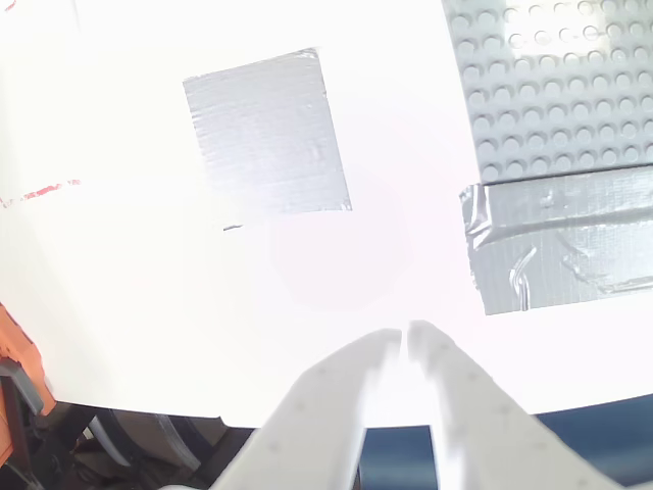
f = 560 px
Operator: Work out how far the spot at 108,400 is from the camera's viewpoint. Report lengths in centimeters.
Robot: 28.1 centimeters
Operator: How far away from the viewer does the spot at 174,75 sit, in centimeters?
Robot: 18.8 centimeters
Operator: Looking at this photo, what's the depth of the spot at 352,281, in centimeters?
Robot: 20.4 centimeters
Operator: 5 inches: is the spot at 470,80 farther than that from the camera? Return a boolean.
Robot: true
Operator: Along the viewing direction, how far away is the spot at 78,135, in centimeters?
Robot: 21.1 centimeters
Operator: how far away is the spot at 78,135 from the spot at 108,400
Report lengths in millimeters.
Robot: 161 millimeters
